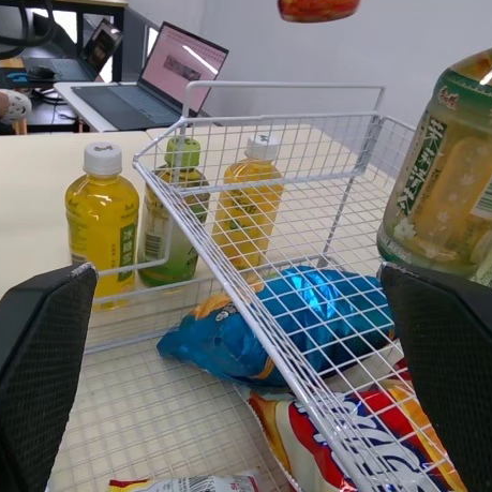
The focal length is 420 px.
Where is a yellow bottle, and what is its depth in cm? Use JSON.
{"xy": [248, 210], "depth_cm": 42.2}
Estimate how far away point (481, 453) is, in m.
0.07
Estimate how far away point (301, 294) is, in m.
0.31
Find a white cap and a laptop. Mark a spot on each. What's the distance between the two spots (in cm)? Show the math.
White cap: at (103, 160), depth ≈ 35.1 cm
Laptop: at (181, 58), depth ≈ 121.7 cm
Offset across the image ≈ 45.6 cm
Depth offset = 121.7 − 35.1 = 86.6 cm
Total distance = √(offset across the image² + depth offset²) = √(45.6² + 86.6²) = 97.9 cm
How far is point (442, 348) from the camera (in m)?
0.08
